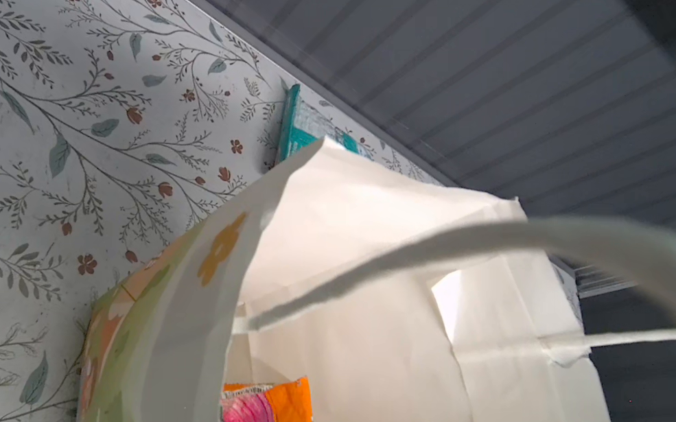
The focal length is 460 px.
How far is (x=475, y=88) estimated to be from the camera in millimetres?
687

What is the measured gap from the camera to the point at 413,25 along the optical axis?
2.009ft

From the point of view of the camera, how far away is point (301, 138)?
0.529 m

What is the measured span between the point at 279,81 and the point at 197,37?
11.7cm

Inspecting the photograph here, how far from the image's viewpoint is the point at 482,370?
0.852 ft

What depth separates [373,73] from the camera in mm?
668

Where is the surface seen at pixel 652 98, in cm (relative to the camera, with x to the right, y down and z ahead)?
(36.7, -12.5, 69.8)

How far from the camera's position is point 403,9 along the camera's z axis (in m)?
0.597

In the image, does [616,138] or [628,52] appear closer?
[628,52]

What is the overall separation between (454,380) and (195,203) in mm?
273

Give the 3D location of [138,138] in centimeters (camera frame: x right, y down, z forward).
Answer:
(-18.8, -6.5, 40.9)

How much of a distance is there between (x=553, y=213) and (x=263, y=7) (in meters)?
0.588

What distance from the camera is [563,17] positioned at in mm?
608

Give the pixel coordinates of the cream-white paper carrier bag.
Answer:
(379, 400)

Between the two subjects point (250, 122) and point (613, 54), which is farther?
point (613, 54)

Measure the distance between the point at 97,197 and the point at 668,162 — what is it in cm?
77.6

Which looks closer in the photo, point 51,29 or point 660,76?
point 51,29

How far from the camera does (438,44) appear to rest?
2.077 feet
